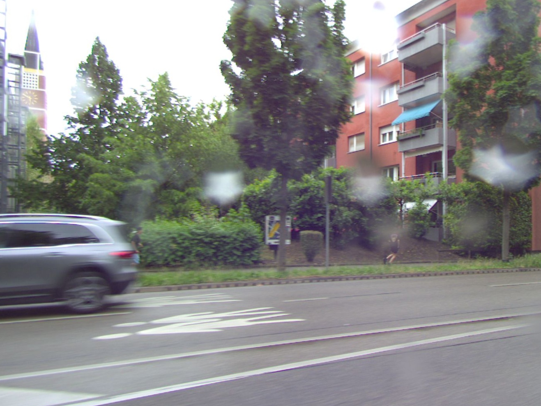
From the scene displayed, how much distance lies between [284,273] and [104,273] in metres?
5.81

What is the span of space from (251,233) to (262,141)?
4.32 meters

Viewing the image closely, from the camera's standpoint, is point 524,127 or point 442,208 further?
point 442,208

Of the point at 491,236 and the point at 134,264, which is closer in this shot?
the point at 134,264

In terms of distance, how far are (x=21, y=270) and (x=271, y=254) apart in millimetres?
9427

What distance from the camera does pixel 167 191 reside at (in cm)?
2421

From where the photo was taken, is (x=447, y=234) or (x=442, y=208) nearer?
(x=447, y=234)

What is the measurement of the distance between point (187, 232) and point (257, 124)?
453 centimetres

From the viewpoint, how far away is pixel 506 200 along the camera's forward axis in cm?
1851

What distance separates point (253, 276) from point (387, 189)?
893 centimetres

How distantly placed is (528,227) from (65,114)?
1295 inches

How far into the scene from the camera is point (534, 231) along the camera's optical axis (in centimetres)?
1927

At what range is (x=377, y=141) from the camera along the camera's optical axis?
2856 centimetres

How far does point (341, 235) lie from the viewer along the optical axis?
1754 centimetres

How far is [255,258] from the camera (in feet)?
49.7

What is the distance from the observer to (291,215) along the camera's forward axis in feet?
56.3

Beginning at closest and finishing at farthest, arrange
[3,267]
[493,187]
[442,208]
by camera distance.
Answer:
[3,267] → [493,187] → [442,208]

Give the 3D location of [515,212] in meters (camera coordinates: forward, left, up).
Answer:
(18.74, -11.85, -0.42)

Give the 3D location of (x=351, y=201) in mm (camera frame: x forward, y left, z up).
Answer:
(17924, -3627, 50)

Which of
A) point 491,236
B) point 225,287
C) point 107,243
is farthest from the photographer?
point 491,236

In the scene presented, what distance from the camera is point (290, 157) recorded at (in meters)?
11.9

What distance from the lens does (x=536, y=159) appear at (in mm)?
16025

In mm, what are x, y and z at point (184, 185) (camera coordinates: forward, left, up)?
(24869, 5138, 1004)
